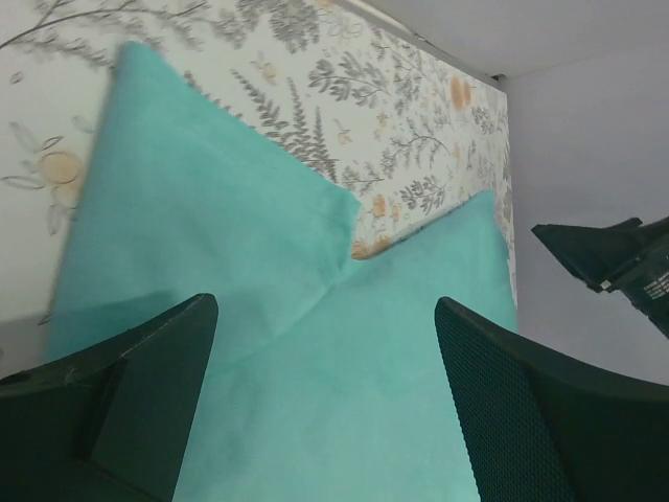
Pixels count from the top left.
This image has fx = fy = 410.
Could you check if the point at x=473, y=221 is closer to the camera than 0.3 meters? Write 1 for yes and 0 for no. 0
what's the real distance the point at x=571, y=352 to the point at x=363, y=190 around 624 millimeters
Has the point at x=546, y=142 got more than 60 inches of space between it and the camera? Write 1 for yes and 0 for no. 0
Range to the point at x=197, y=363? around 131 millimeters
